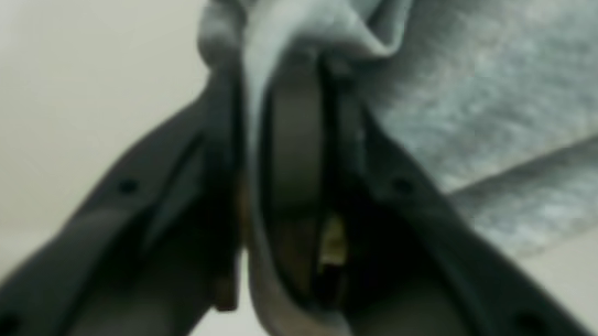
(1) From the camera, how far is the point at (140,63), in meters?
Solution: 0.226
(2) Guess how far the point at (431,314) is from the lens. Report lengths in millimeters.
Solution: 74
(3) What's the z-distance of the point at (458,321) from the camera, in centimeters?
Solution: 6.7
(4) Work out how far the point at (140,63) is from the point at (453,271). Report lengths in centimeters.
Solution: 18.2
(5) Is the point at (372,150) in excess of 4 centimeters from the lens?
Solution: Yes.
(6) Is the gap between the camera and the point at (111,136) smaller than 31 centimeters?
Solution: Yes.
